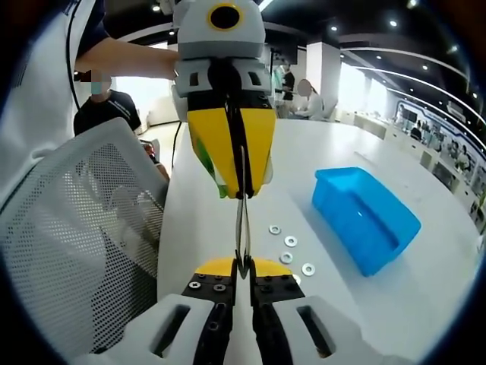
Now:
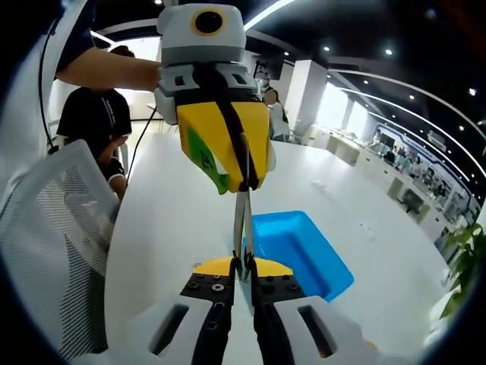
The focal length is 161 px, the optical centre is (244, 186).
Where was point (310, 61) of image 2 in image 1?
[320, 43]
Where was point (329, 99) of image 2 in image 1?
[347, 79]
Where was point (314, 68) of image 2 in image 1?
[326, 49]
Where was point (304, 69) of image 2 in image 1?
[316, 52]
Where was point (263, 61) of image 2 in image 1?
[277, 49]
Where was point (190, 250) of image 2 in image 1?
[259, 214]
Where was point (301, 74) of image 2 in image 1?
[315, 57]
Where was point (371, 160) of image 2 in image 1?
[398, 135]
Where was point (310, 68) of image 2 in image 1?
[323, 50]
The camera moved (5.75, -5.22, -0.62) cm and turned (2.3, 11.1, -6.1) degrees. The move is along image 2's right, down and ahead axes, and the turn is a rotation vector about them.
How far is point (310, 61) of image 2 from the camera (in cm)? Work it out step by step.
Match in image 1: (320, 43)
Lens distortion: too large to triangulate
Depth ≈ 287.3 cm
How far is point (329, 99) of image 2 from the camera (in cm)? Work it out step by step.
Match in image 1: (347, 79)
Lens distortion: too large to triangulate
Depth ≈ 369.7 cm
